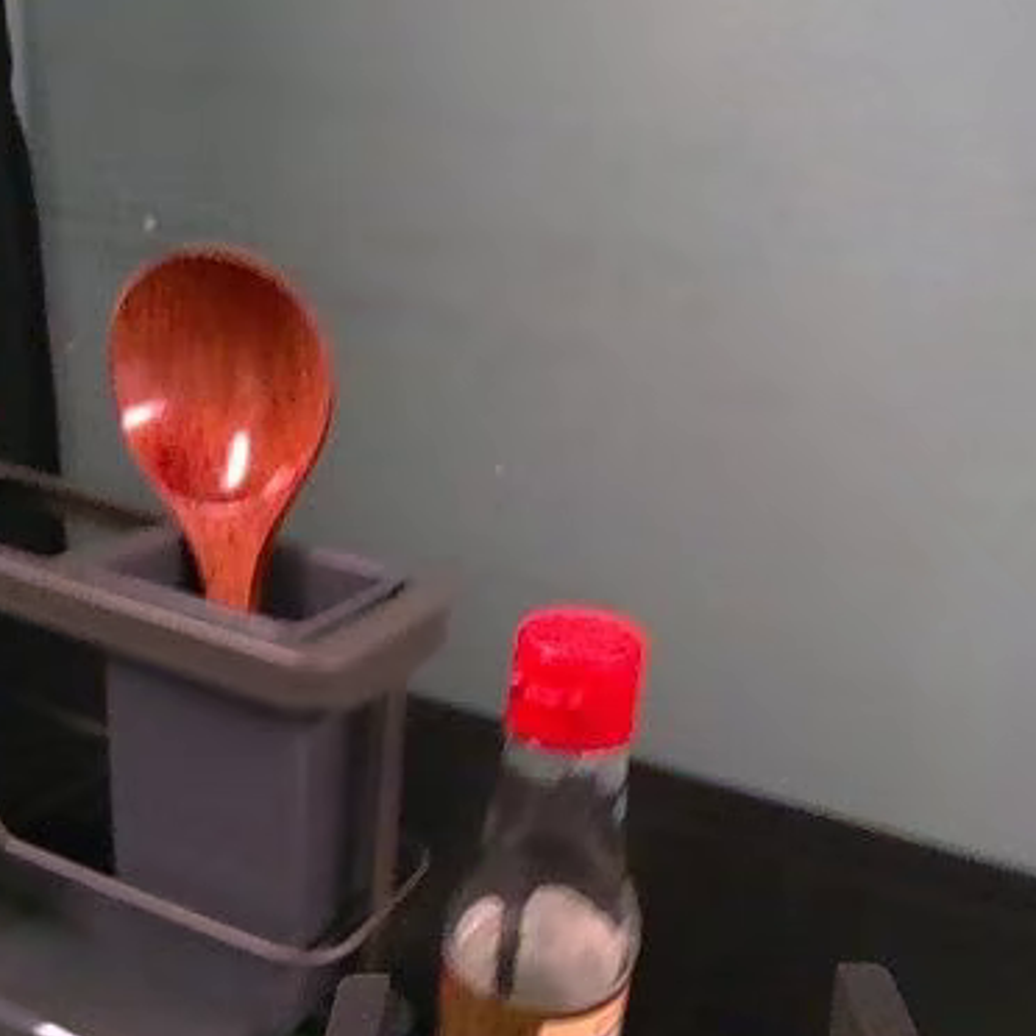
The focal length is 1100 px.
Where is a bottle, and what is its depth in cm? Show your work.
Position in the image: (533, 990)
Endpoints: (450, 902), (639, 934)
Apparent span = sqrt((639 - 450)^2 + (934 - 902)^2) = 192 px
True span ≈ 4.6 cm
Distance = focal length * true span / apparent span = 1100 * 4.6 / 192 = 26.4 cm
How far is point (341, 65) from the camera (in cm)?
78.3
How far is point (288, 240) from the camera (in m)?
0.842
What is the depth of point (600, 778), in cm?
24.2
